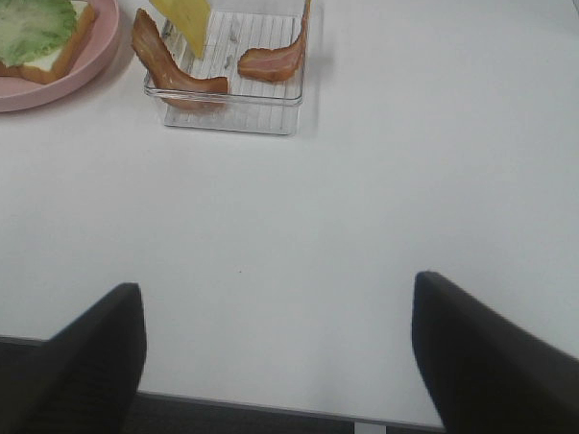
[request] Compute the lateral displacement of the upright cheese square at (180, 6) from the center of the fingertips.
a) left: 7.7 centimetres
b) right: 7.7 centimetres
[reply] a)
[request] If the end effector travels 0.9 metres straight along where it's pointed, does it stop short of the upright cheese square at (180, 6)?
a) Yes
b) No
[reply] b)
